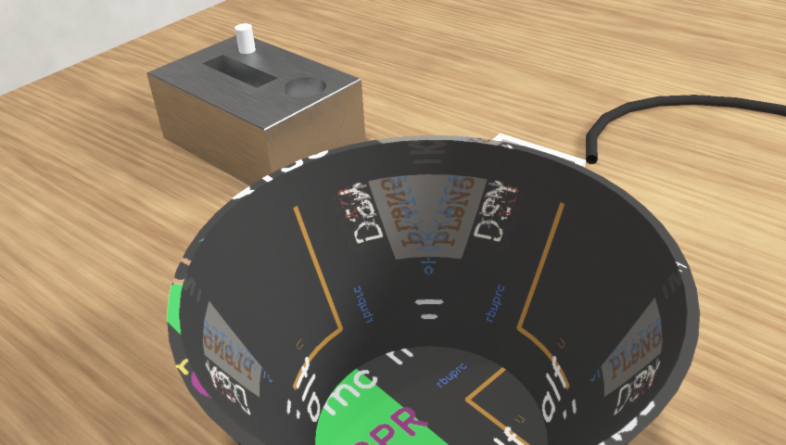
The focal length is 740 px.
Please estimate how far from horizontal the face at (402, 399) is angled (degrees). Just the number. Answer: 0
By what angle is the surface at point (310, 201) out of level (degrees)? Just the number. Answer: 70
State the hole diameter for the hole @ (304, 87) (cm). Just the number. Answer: 2.5
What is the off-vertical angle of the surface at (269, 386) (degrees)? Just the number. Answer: 22
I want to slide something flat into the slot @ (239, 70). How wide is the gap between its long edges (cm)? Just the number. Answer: 1.6
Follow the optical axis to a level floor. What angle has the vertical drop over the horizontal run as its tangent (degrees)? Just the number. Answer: 38
